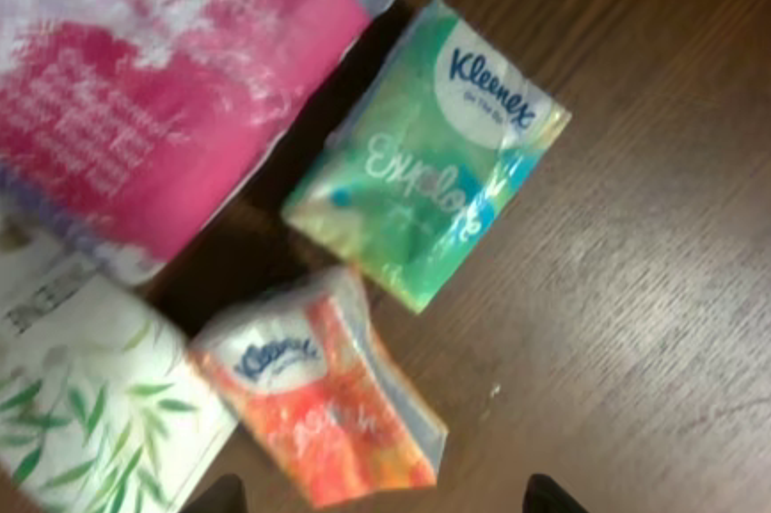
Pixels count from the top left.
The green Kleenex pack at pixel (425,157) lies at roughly 15.4 centimeters from the camera.
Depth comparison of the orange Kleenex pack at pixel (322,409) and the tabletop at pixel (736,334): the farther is the tabletop.
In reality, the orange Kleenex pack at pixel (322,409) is 5.1 centimeters wide.
